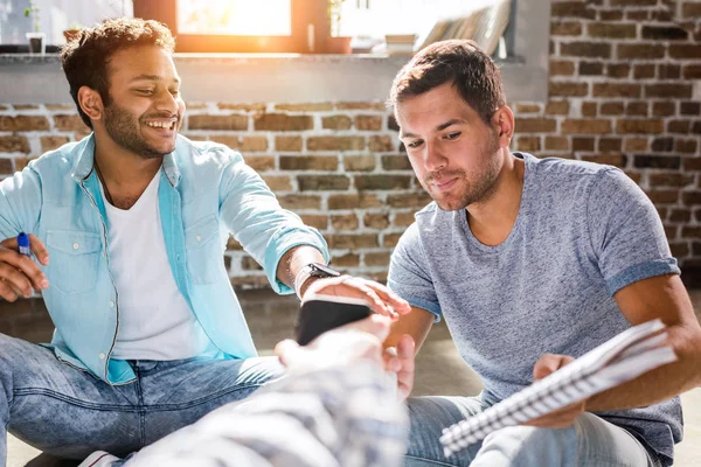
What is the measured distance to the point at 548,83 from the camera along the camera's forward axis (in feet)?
13.7

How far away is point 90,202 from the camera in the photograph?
79.1 inches

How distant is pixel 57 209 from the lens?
201cm

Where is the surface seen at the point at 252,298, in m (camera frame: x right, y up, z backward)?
(-0.49, -0.33, -3.95)

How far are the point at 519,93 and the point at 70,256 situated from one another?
111 inches

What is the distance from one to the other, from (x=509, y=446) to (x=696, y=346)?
35cm

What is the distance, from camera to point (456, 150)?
1.67 meters

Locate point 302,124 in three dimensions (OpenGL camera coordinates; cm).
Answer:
(-25, 57, -403)

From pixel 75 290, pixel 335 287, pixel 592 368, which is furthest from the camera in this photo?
pixel 75 290

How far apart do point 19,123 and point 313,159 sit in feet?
4.84

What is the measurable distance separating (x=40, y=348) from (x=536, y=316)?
1153mm

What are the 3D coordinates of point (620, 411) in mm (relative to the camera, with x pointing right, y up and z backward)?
(489, -322, -1407)

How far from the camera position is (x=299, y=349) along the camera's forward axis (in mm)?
1092

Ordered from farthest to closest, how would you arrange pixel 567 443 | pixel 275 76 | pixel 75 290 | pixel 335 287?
pixel 275 76 → pixel 75 290 → pixel 335 287 → pixel 567 443

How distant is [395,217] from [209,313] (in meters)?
2.29

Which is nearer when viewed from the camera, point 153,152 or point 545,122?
point 153,152

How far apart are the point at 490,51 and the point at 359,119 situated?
80cm

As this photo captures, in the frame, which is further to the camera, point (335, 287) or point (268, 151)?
point (268, 151)

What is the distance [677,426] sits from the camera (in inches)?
56.9

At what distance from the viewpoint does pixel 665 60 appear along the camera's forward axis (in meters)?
4.27

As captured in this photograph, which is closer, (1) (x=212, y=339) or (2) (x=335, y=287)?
(2) (x=335, y=287)

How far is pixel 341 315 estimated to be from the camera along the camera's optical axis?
136cm

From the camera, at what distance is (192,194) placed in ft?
6.70
